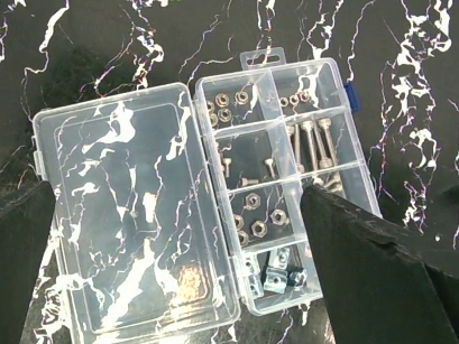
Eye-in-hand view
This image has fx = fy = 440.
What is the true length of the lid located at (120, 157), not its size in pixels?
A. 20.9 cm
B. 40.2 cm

A

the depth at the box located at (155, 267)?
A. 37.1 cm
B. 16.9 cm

A

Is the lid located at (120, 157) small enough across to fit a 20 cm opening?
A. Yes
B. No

A

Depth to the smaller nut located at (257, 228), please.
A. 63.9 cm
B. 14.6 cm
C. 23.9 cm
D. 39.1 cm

D

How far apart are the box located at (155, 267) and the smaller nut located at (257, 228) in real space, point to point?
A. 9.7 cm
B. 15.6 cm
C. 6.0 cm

A

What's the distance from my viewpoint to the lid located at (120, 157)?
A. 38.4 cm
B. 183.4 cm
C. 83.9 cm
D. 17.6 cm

A

